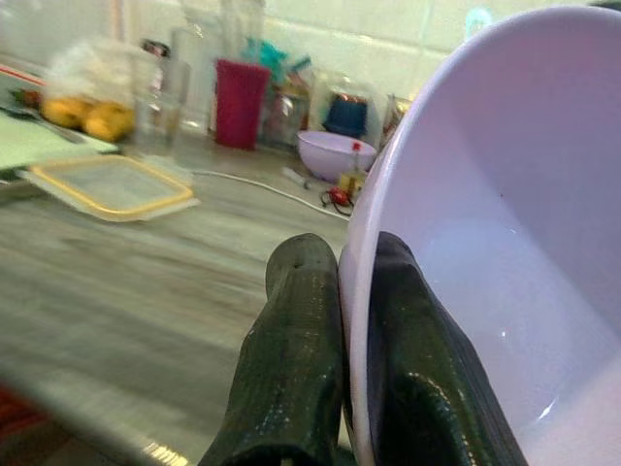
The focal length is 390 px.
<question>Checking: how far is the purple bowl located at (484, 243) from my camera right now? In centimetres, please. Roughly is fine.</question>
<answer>Roughly 12 cm</answer>
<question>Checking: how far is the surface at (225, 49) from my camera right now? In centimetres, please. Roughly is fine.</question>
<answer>Roughly 80 cm</answer>
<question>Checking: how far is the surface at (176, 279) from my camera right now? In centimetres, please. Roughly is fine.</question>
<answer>Roughly 33 cm</answer>
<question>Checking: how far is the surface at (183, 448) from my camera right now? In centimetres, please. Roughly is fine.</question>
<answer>Roughly 20 cm</answer>
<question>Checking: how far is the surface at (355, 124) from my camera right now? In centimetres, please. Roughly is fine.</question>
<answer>Roughly 77 cm</answer>
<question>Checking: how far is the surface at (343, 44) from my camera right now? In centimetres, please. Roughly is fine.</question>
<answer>Roughly 77 cm</answer>
